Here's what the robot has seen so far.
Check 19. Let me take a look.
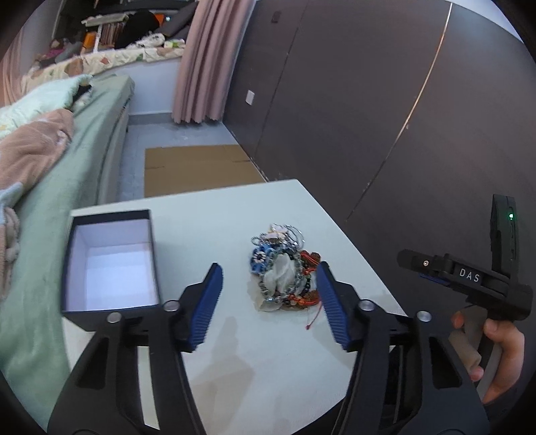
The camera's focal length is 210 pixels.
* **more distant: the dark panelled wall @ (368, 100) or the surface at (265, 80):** the surface at (265, 80)
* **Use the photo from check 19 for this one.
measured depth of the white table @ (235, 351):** 0.18 m
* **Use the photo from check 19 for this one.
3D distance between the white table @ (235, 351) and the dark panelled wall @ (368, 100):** 0.79 m
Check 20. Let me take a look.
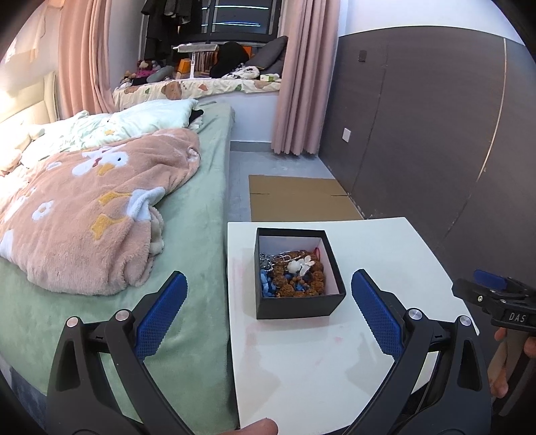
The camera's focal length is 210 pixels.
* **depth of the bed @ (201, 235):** 0.36 m
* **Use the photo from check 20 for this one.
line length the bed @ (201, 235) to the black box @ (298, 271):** 0.19 m
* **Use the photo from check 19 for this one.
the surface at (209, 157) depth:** 1.25 m
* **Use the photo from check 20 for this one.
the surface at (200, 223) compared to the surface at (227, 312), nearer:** the surface at (227, 312)
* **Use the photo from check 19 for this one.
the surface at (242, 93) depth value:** 1.34 m
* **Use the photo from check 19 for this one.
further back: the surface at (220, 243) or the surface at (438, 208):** the surface at (438, 208)
